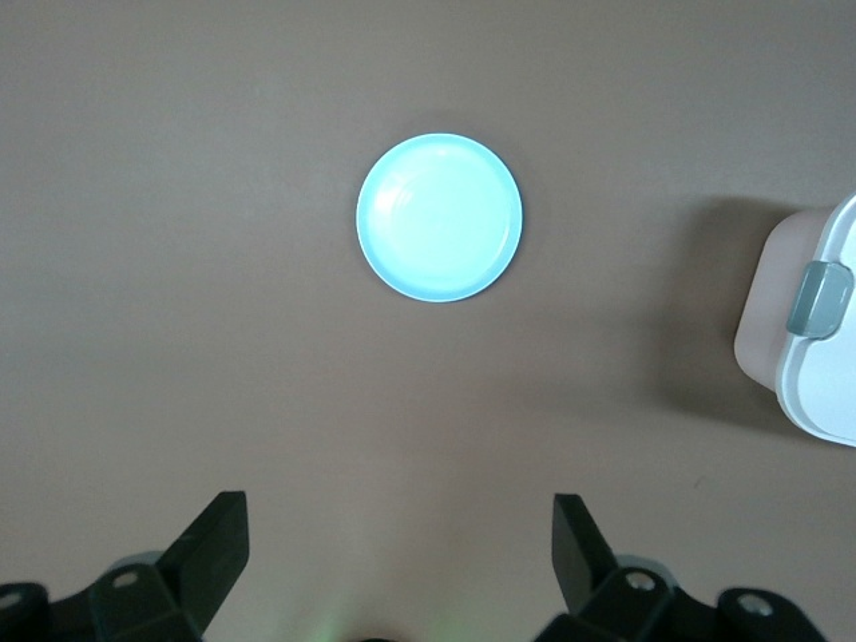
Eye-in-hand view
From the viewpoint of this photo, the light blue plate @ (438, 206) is 587 millimeters away.
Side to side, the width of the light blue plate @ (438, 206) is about 183 millimeters.
